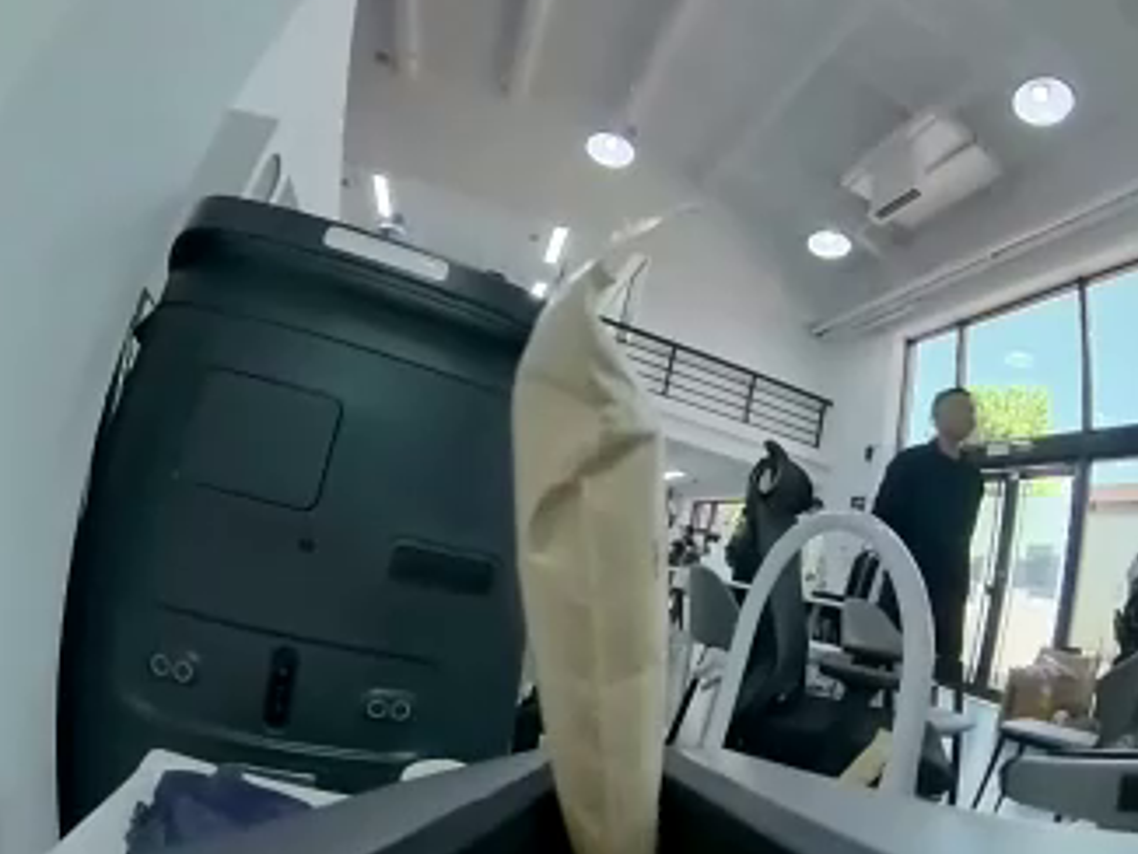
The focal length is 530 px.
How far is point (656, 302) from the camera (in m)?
6.17
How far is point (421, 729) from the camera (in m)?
0.54
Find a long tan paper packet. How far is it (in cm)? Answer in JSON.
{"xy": [586, 439], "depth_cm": 7.5}
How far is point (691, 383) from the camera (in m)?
6.34
